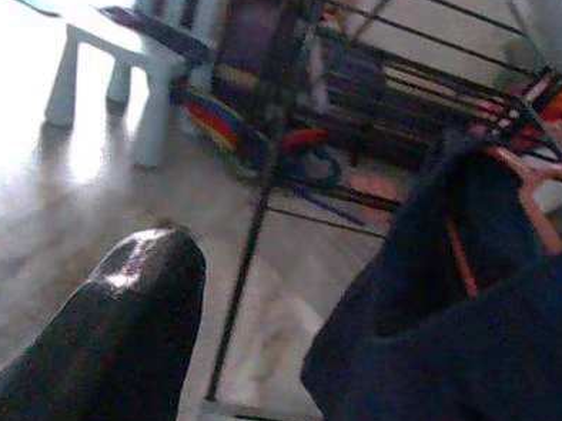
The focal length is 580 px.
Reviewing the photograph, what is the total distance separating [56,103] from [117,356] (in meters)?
1.47

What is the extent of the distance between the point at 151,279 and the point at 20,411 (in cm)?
2.5

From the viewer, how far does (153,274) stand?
0.273 ft

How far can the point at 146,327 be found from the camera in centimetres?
7.6

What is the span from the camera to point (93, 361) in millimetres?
66

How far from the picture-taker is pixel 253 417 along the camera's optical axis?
3.152 feet

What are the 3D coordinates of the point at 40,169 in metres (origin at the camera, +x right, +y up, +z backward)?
(-0.514, 0.087, -1.326)

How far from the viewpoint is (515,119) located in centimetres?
118.7

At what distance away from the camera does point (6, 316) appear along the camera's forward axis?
100.4 centimetres

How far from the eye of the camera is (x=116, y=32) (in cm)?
134.2

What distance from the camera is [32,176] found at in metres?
1.30

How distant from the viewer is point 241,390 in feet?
3.34

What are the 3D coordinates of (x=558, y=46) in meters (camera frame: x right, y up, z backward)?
(0.119, 0.071, -0.238)

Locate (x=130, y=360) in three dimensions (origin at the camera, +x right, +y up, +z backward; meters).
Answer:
(-0.018, -0.018, -0.072)
